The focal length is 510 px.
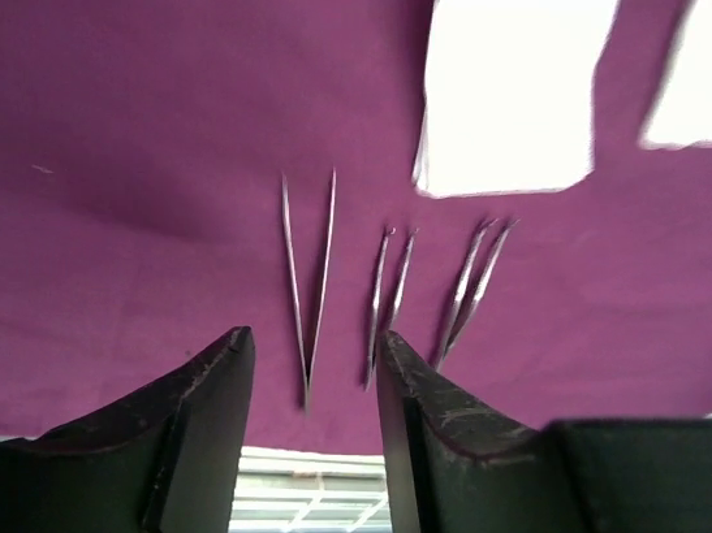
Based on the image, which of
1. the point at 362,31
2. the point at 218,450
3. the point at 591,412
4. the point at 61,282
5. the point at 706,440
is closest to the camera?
the point at 706,440

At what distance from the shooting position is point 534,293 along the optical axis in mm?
229

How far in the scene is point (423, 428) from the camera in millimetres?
78

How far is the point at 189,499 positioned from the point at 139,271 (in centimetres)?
9.9

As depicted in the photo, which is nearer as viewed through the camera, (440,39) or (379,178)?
(440,39)

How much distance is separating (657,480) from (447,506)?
0.117 ft

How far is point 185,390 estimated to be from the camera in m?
0.09

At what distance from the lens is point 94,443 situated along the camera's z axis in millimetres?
63

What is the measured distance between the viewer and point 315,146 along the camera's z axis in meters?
0.15

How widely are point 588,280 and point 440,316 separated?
0.07 metres

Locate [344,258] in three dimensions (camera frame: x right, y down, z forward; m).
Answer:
(-0.004, -0.003, 0.186)

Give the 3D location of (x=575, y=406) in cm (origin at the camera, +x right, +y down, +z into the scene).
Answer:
(13.7, 8.7, 32.0)

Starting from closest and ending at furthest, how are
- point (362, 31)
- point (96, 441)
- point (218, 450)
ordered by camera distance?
point (96, 441)
point (218, 450)
point (362, 31)

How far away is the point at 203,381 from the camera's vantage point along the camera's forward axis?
0.10 meters

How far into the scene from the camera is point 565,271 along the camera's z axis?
0.733 feet

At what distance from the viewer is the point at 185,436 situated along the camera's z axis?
86mm

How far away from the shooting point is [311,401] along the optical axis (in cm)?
24.5

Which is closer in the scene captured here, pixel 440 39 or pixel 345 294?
pixel 440 39

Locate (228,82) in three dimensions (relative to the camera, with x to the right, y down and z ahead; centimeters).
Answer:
(-3.3, -4.8, 13.3)

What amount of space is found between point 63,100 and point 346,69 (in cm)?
7.3

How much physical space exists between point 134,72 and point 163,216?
0.04 meters

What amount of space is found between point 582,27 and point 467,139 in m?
0.04

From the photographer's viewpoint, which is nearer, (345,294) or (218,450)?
(218,450)
